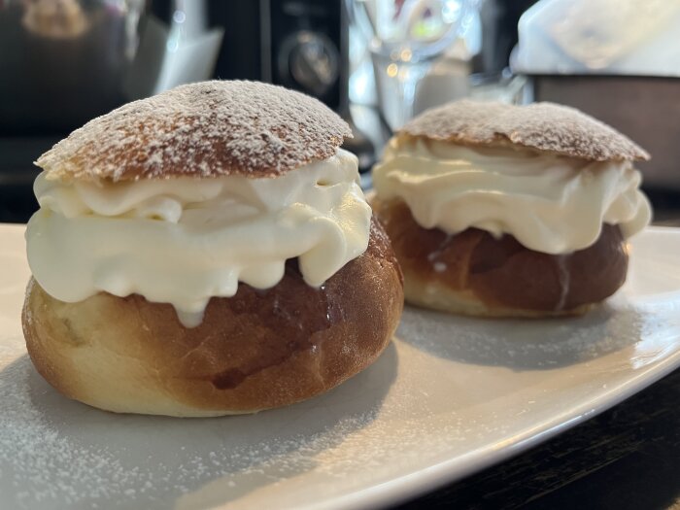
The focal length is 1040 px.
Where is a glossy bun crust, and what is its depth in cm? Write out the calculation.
Pixel: (223, 343)
Edge pixels: (34, 363), (398, 317)
Span in pixels = √((398 − 34)² + (363 − 317)²) = 367 px
Real span ≈ 8.8 cm
Depth = focal length × real span ÷ span in pixels = 1040 × 8.8 ÷ 367 = 24.9 cm
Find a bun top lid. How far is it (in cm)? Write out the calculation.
Pixel: (202, 136)
Edge pixels: (36, 162), (342, 121)
Span in pixels = √((342 − 36)² + (162 − 121)²) = 309 px
Real span ≈ 7.3 cm
Depth = focal length × real span ÷ span in pixels = 1040 × 7.3 ÷ 309 = 24.6 cm
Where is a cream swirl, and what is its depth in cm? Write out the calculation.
Pixel: (195, 234)
Edge pixels: (29, 249), (370, 214)
Span in pixels = √((370 − 29)² + (249 − 214)²) = 343 px
Real span ≈ 8.1 cm
Depth = focal length × real span ÷ span in pixels = 1040 × 8.1 ÷ 343 = 24.6 cm
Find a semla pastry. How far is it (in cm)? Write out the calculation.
Pixel: (206, 256)
Edge pixels: (31, 280), (384, 233)
Span in pixels = √((384 − 31)² + (280 − 233)²) = 356 px
Real span ≈ 8.5 cm
Depth = focal length × real span ÷ span in pixels = 1040 × 8.5 ÷ 356 = 24.8 cm
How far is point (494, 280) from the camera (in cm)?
31.6
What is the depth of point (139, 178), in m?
0.232
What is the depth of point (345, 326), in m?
0.258
